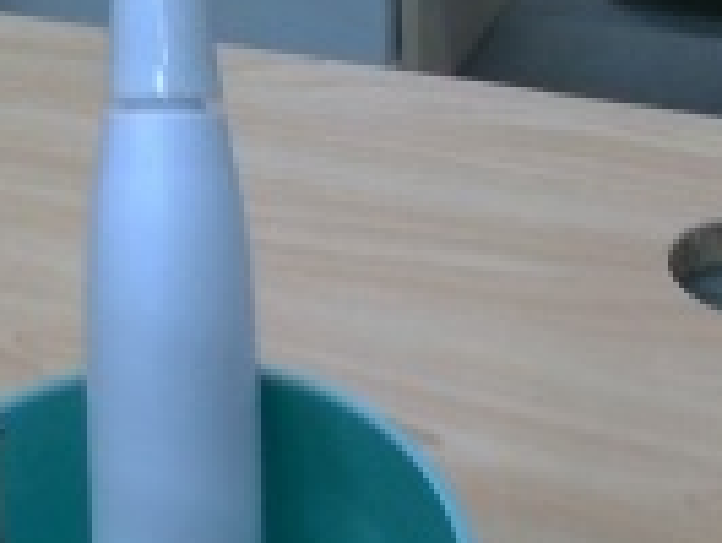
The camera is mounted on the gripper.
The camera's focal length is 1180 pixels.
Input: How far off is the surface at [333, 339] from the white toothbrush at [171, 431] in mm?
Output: It comes to 188 mm.
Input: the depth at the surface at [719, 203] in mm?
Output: That's 388 mm.
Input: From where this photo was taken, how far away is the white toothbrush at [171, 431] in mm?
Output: 153 mm, roughly.
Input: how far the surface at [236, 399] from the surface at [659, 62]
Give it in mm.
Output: Approximately 1647 mm.
